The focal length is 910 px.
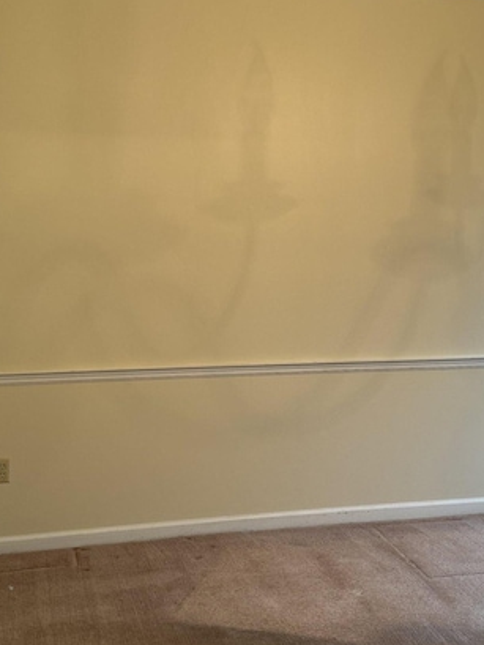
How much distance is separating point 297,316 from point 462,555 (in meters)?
1.36

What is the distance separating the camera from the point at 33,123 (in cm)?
406

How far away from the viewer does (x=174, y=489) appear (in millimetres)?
4389

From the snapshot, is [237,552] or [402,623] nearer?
[402,623]

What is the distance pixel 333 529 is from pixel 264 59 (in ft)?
7.57

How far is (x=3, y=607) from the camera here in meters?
3.66

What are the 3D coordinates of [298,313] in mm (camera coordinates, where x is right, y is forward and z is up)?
(278, 4429, 47)

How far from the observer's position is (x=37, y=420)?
4.21 m

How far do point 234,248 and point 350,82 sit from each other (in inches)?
38.7

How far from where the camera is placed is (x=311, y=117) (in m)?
4.33

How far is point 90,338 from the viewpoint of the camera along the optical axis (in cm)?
422

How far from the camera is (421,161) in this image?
449cm

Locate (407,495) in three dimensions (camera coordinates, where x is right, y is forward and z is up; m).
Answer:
(0.85, 4.67, -0.89)

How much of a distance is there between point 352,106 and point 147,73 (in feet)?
3.26

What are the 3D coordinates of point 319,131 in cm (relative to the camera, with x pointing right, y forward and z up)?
(37, 435, 92)

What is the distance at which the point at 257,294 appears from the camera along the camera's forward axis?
4.38 metres

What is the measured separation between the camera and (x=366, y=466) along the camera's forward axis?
4.60m

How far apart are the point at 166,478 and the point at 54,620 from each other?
0.99 meters

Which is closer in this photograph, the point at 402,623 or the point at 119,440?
the point at 402,623

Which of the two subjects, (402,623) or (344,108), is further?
(344,108)

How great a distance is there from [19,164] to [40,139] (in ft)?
0.47
